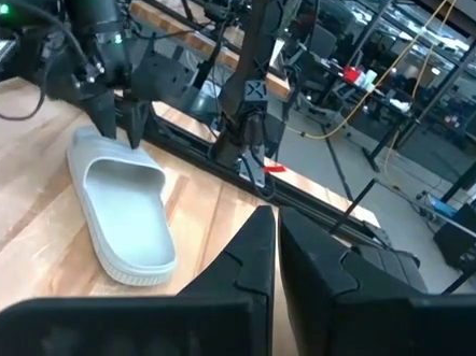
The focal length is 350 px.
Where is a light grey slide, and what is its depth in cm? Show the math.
Location: (119, 178)
Opposite edges: (85, 216), (161, 192)
Span in the image = sqrt((161 - 85)^2 + (216 - 192)^2) = 80 px
True span: about 9.7 cm
Distance = focal length * true span / span in the image = 350 * 9.7 / 80 = 42.4 cm
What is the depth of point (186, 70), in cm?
42.5
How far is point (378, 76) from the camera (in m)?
4.323
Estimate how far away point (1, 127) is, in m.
0.442
